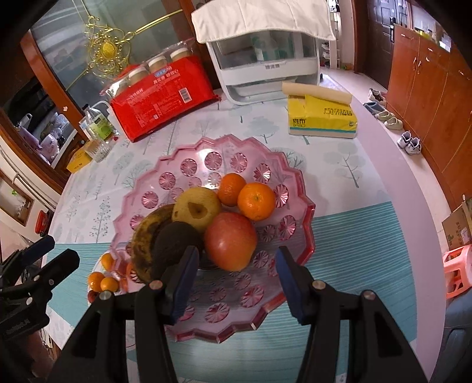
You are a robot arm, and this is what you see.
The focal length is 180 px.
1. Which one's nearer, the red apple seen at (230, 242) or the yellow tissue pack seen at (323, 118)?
the red apple
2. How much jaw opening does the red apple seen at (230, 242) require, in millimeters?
58mm
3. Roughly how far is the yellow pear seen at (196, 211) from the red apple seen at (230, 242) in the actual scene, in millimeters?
69mm
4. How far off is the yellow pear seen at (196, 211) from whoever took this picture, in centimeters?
22.7cm
